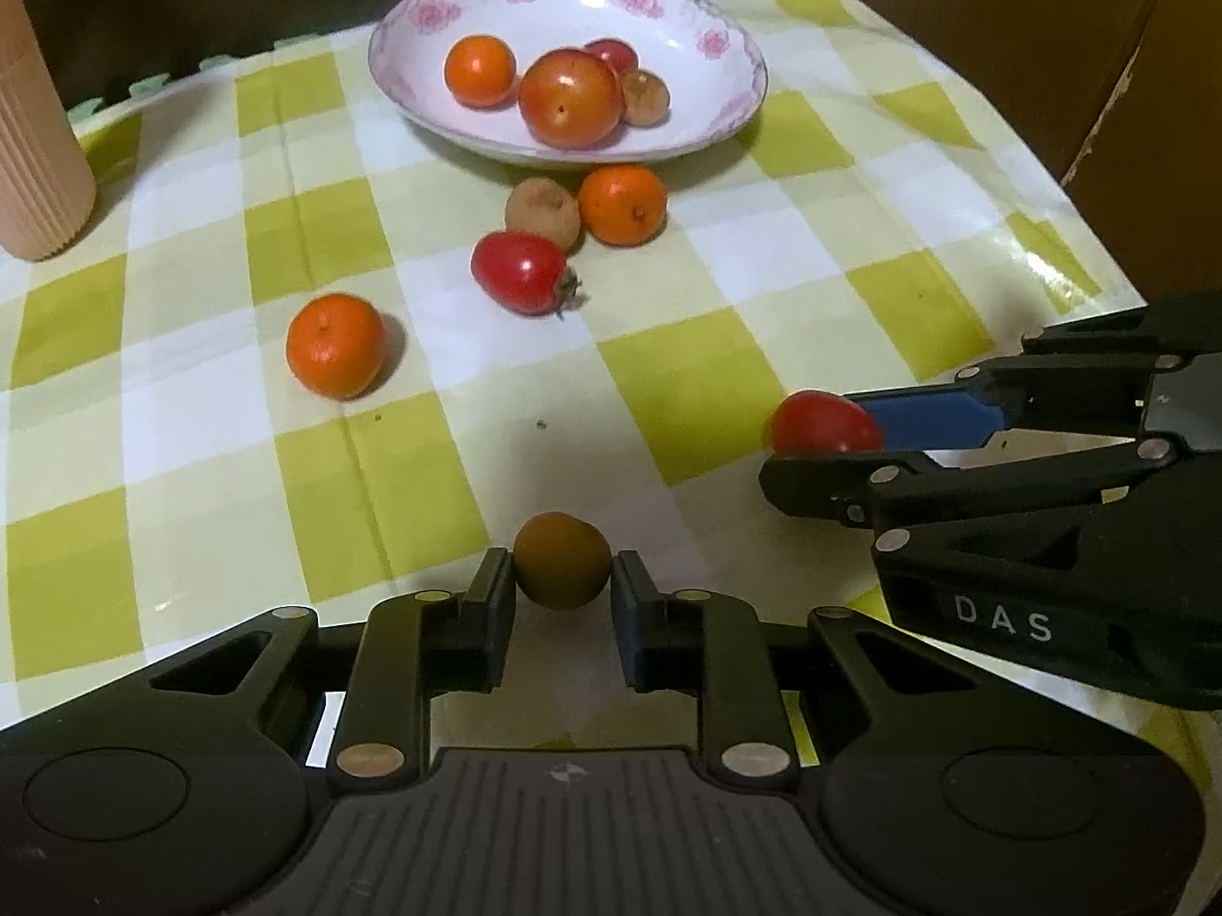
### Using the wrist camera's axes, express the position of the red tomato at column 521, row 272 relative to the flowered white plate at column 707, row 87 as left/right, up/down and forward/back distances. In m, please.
left 0.085 meters, down 0.114 meters, back 0.073 meters

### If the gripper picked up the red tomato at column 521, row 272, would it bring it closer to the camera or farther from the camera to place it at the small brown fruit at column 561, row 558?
closer

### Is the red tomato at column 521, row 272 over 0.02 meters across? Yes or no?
yes

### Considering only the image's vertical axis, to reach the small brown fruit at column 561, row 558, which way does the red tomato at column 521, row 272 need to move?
down

